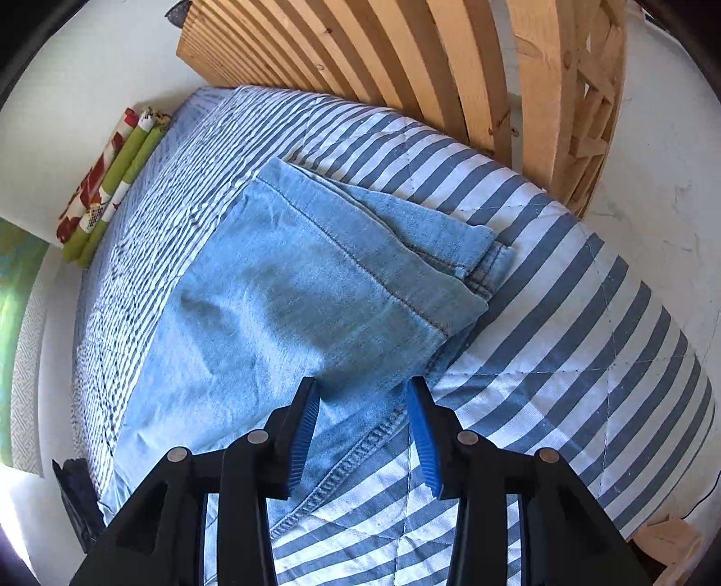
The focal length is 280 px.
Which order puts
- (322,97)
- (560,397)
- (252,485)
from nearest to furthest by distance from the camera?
(252,485), (560,397), (322,97)

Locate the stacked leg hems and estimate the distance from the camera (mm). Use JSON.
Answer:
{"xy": [487, 270], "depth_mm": 141}

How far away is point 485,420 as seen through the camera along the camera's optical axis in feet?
0.405

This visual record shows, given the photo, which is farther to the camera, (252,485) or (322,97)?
(322,97)

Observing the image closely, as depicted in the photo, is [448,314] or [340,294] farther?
[340,294]

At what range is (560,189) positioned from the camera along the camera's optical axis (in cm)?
17.5

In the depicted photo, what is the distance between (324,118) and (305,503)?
0.344 meters

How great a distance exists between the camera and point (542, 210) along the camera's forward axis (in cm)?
13.3

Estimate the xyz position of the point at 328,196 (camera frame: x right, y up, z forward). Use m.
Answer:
(-0.024, 0.086, 0.192)

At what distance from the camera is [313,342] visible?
0.154 metres

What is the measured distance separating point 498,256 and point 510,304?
1.10 inches

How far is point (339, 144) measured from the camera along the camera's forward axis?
0.218 m

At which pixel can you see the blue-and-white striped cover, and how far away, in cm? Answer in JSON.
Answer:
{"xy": [563, 338], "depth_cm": 11.5}

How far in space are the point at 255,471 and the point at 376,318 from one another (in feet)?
0.331

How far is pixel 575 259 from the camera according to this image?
119 millimetres

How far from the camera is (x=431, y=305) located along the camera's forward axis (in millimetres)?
138

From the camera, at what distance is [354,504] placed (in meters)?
0.139

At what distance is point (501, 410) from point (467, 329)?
1.80 inches

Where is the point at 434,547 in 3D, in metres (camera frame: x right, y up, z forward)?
(0.041, -0.132, 0.112)

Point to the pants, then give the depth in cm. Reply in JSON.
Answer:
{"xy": [293, 280], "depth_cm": 18.3}
